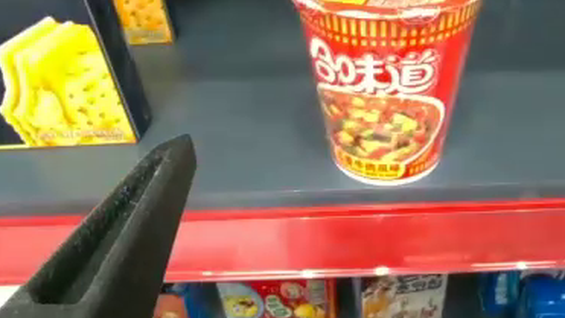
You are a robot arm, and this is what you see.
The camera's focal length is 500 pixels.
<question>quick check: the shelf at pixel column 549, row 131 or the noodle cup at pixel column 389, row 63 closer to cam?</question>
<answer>the noodle cup</answer>
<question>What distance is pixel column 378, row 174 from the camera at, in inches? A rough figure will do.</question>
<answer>10 inches</answer>
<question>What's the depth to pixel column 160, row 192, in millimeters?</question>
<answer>109 millimeters</answer>
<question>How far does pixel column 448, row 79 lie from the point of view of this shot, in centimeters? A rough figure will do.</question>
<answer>21 centimeters</answer>
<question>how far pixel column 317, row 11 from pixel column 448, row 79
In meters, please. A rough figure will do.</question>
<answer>0.07 meters</answer>
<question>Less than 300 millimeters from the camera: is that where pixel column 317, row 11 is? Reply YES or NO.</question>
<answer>YES</answer>
